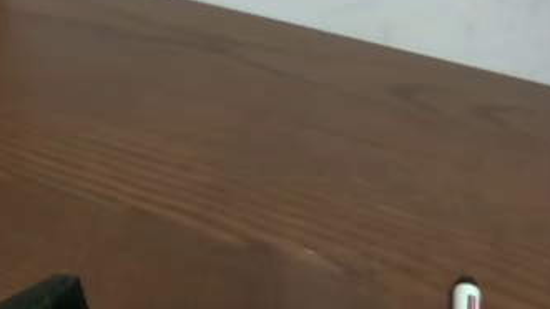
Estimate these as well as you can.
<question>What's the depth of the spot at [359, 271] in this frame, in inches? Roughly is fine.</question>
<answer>Roughly 13 in from the viewpoint.</answer>
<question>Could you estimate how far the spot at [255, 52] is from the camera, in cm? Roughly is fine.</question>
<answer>It's 55 cm away.</answer>
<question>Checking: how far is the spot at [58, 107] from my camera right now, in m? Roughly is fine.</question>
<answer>It's 0.44 m away.</answer>
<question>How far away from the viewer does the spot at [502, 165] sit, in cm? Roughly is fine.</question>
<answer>The spot at [502, 165] sits about 44 cm away.</answer>
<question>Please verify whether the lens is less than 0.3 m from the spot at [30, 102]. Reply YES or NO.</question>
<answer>NO</answer>
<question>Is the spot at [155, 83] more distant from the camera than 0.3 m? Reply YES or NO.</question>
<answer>YES</answer>
